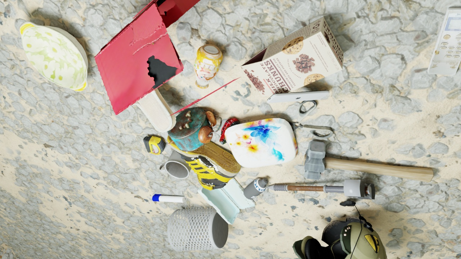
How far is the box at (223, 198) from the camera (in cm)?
113.3
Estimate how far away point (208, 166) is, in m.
0.98
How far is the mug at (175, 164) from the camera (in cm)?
108.3
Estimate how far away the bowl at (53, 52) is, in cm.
91.0
